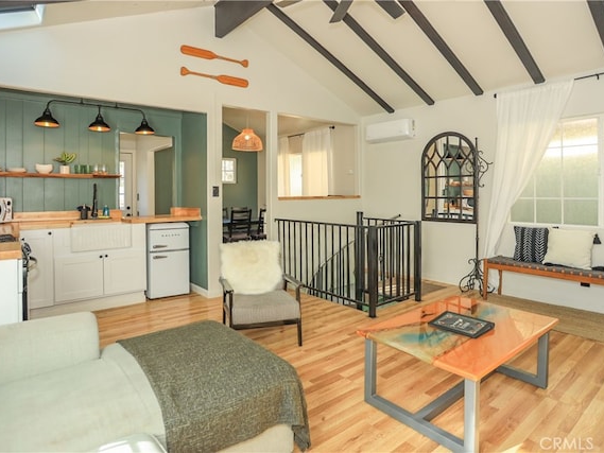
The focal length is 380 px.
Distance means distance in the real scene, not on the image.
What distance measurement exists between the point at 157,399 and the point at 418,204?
4892 mm

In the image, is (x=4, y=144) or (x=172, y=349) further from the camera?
(x=4, y=144)

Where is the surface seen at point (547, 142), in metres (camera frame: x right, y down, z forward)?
(2.77, -0.95, 4.37)

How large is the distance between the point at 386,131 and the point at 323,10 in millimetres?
2089

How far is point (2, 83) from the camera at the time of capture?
11.3 feet

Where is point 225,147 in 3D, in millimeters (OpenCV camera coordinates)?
(-1729, -1773, 8575)

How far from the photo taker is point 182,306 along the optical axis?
4.39m

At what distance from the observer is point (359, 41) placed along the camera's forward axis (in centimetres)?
469

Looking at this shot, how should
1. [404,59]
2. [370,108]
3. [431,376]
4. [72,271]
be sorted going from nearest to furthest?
[431,376] → [72,271] → [404,59] → [370,108]

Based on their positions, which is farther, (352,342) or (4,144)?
(4,144)

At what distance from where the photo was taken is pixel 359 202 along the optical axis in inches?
254

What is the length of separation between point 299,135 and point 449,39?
439cm

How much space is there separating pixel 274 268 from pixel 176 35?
9.85 feet

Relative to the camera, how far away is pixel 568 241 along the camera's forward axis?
4.18 m

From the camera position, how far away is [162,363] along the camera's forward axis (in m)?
1.79

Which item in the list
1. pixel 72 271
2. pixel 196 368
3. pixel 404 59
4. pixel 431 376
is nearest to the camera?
pixel 196 368

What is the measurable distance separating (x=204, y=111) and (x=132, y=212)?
7.19ft

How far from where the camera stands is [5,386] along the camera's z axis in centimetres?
160

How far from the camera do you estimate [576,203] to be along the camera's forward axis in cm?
434

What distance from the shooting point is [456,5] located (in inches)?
148

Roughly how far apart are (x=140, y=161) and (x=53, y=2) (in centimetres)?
296

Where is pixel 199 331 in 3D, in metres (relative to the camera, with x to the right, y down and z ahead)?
(-0.60, 0.61, 2.20)

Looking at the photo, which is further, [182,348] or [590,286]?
[590,286]
